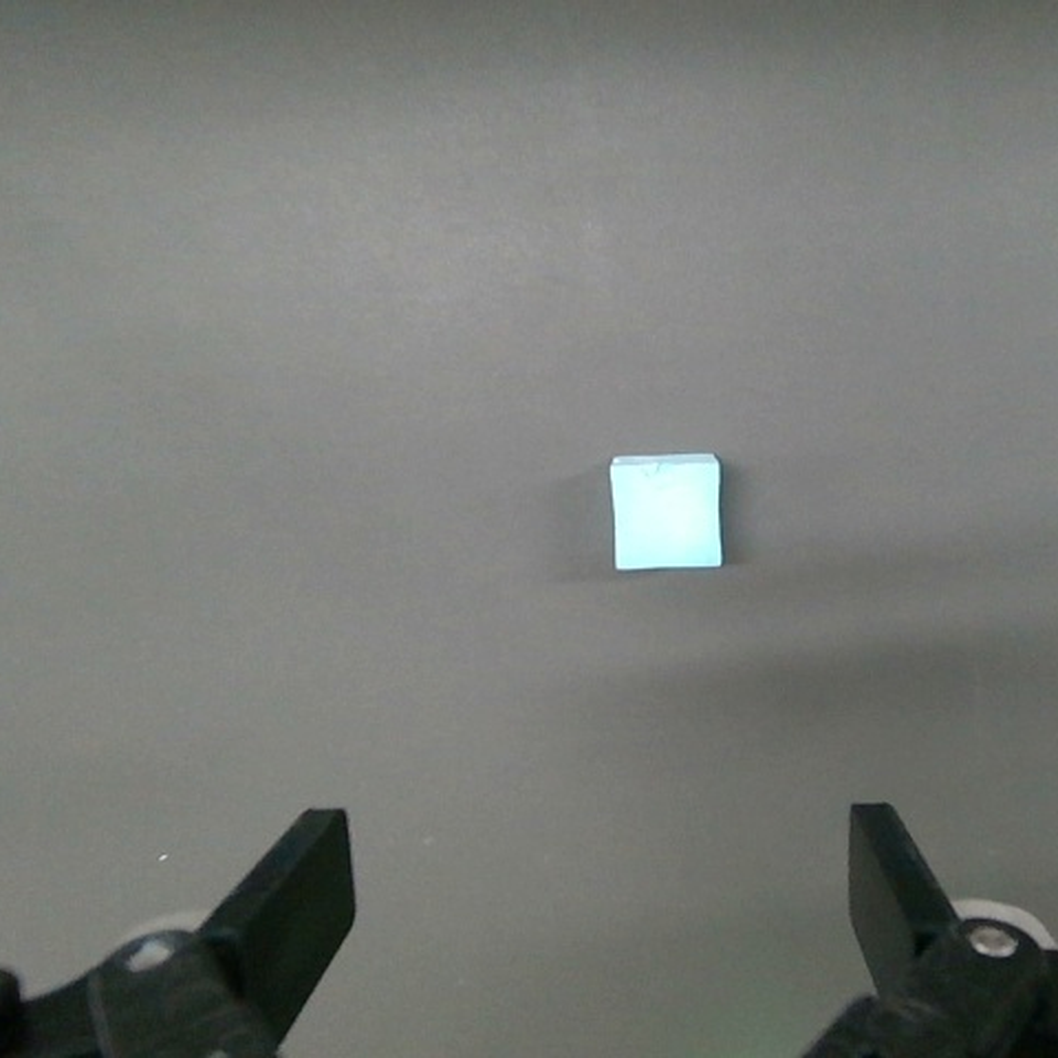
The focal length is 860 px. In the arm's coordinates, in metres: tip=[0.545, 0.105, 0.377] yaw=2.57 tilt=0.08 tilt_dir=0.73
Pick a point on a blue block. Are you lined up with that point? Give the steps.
Blue block: pixel (662, 494)
Where the gripper would land: (652, 550)
Gap right in the picture: about 0.006 m
Gap up in the picture: about 0.032 m
Picture right, in the arm's axes = (cos(yaw), sin(yaw)) = (cos(2.57), sin(2.57)) = (-0.841, 0.541)
Picture up, in the arm's axes = (-sin(yaw), cos(yaw)) = (-0.541, -0.841)
Move = gap right * picture right + gap up * picture up = 0.006 * (-0.841, 0.541) + 0.032 * (-0.541, -0.841) = (-0.022, -0.024) m
Goal = tip + move = (0.545, 0.105) + (-0.022, -0.024) = (0.523, 0.081) m
Length of the move = sqrt((-0.022)^2 + (-0.024)^2) = 0.033 m
Lined up (within 0.02 m)? 0.033 >= 0.02, so no
